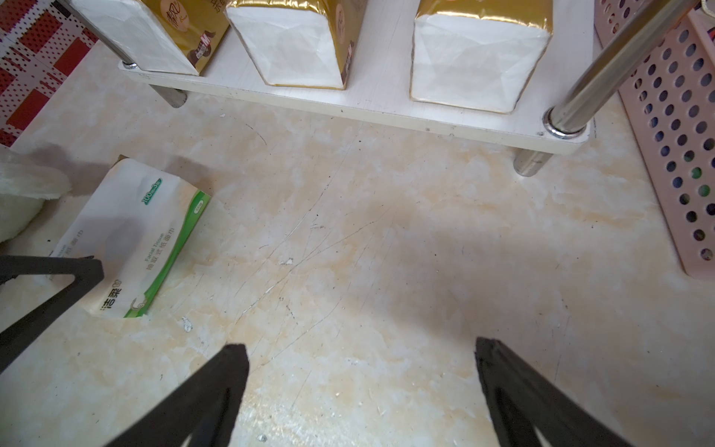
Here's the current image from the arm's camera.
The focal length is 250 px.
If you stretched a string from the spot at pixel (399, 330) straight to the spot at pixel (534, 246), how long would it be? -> Around 5.9 inches.
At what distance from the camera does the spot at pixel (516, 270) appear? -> Around 9.2 inches.
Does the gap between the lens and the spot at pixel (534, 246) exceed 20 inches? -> No.
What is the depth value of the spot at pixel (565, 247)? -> Around 9.3 inches.
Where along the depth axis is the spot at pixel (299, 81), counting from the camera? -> Around 9.5 inches.
